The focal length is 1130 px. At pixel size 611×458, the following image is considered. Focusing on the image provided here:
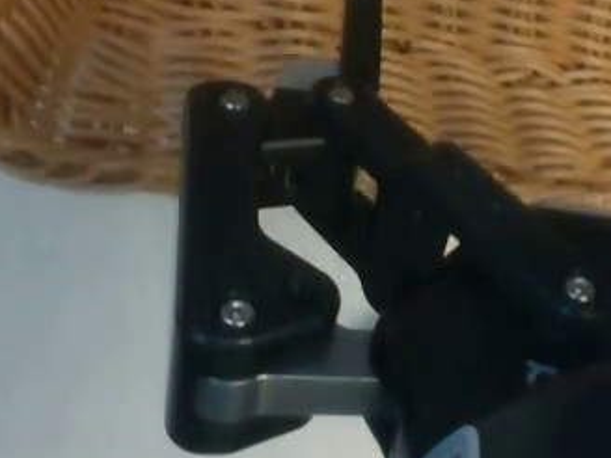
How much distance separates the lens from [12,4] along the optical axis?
11.42 inches

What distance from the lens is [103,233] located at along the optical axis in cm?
37.8

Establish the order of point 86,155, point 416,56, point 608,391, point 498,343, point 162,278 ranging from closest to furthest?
point 608,391 → point 498,343 → point 86,155 → point 416,56 → point 162,278

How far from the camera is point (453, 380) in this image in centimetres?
13.5

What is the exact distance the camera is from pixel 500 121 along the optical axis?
1.071 feet

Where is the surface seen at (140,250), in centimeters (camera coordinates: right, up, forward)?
(-5.4, -0.7, 38.3)

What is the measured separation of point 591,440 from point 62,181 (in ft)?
0.688

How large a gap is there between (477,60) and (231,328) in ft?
0.689

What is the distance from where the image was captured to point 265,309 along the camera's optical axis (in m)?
0.148

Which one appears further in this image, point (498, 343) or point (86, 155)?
point (86, 155)

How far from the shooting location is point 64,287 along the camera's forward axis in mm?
388

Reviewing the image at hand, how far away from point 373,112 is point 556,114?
17.2 centimetres

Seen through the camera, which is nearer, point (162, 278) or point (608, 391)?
point (608, 391)

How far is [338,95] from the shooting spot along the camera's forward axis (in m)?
0.176

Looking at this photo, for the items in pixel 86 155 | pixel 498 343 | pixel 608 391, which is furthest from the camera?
pixel 86 155

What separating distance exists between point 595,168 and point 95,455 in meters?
0.217

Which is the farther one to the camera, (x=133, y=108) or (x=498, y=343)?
(x=133, y=108)

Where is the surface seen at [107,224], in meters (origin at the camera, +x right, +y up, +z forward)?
(-0.064, 0.002, 0.376)

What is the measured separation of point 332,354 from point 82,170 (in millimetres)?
161

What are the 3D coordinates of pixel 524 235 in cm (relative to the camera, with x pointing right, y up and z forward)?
(2.8, -0.1, 14.5)

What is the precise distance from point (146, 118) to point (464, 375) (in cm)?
18.7

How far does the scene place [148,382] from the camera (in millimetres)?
412

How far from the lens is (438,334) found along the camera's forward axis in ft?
0.463
